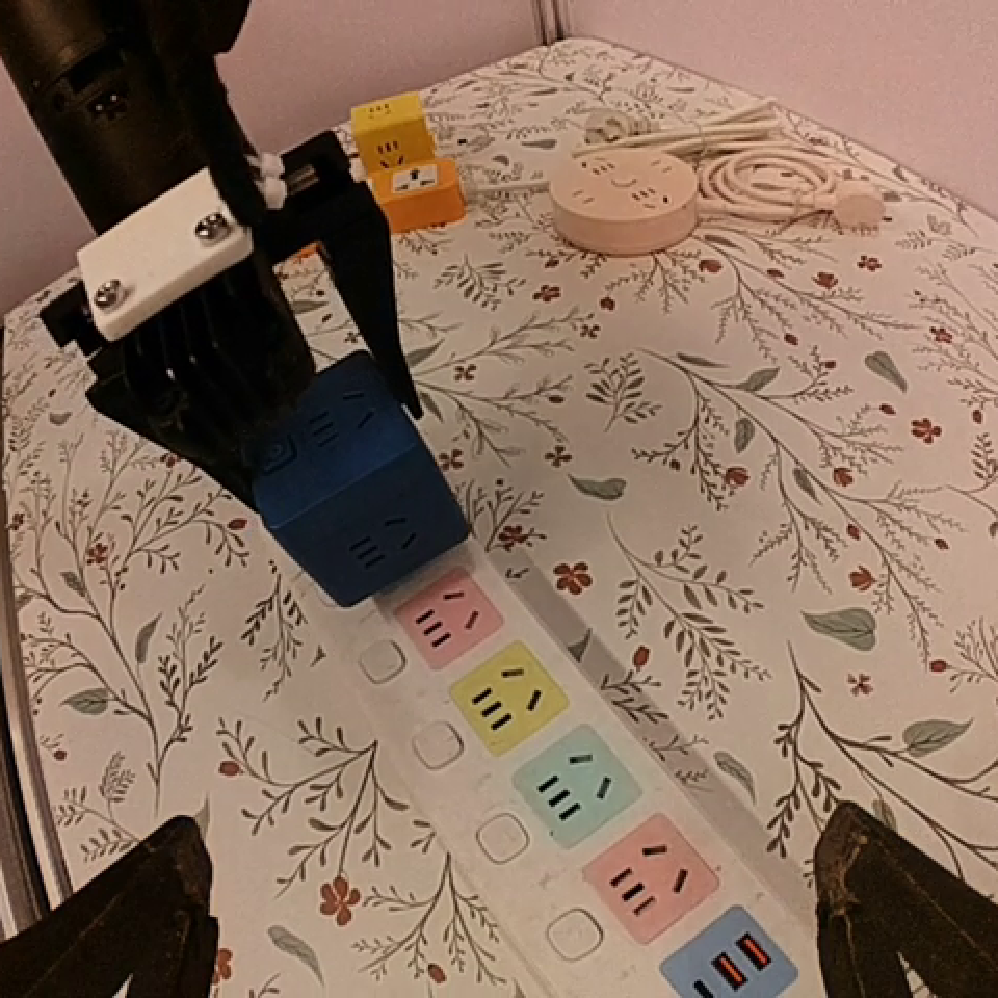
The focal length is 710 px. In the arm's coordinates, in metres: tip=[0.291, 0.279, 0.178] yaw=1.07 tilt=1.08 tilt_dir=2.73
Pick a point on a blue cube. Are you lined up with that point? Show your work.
Blue cube: pixel (350, 493)
Spot straight below the gripper: (579, 910)
Offset right in the image ≈ -0.060 m
Offset up in the image ≈ 0.120 m
Image right, in the arm's axes = (cos(yaw), sin(yaw)) = (cos(1.07), sin(1.07)) = (0.480, 0.877)
Image up, in the arm's axes = (-sin(yaw), cos(yaw)) = (-0.877, 0.480)
Move = offset right × image right + offset up × image up = -0.060 × (0.480, 0.877) + 0.120 × (-0.877, 0.480) = (-0.134, 0.005) m
Goal = tip + move = (0.291, 0.279) + (-0.134, 0.005) = (0.157, 0.284) m
Length of the move = √((-0.134)² + 0.005²) = 0.134 m
Lined up (within 0.02 m)? 0.134 ≥ 0.02, so no
